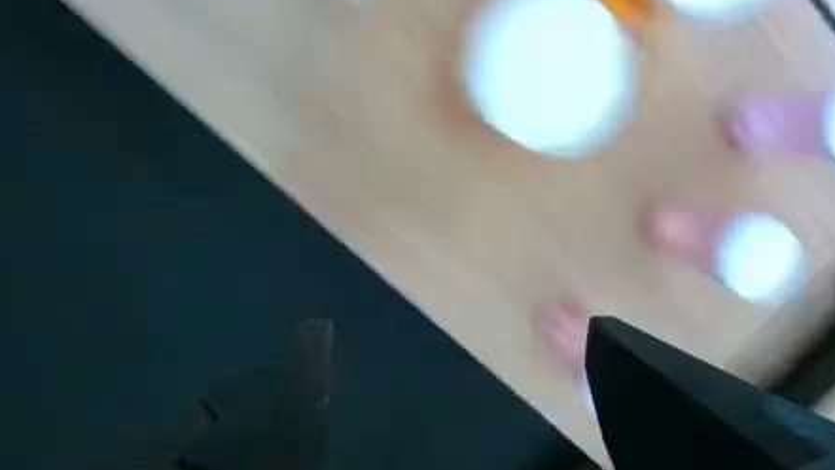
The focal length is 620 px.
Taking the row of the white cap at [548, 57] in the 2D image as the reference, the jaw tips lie below it.
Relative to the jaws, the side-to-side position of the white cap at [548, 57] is 0.025 m right.
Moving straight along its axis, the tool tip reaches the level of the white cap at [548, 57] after 0.083 m.
